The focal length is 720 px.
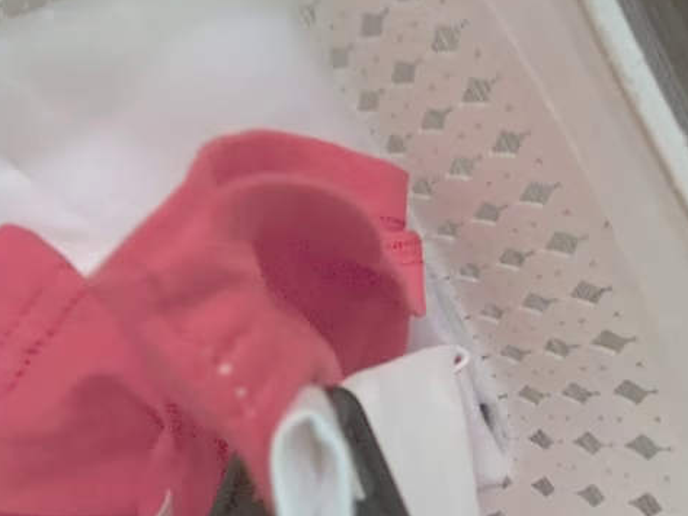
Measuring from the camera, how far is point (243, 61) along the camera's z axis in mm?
180

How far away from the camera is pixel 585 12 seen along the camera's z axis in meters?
0.140

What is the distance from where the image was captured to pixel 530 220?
6.77 inches

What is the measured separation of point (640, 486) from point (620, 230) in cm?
6.3

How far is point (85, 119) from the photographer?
174 mm

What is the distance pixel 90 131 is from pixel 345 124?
0.210ft

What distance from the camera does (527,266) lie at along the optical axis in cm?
17.9

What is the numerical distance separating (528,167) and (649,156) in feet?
0.089

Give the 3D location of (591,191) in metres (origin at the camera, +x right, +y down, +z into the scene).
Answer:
(0.054, -0.014, 0.157)

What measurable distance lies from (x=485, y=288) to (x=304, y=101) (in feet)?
0.224

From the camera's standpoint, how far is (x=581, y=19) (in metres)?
0.141

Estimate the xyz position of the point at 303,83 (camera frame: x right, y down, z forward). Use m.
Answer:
(-0.011, -0.044, 0.185)

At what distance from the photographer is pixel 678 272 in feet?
0.496

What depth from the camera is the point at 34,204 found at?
16.8 centimetres

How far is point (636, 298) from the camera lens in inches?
6.30

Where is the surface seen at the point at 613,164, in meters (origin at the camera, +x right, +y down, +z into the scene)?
(0.056, -0.019, 0.152)
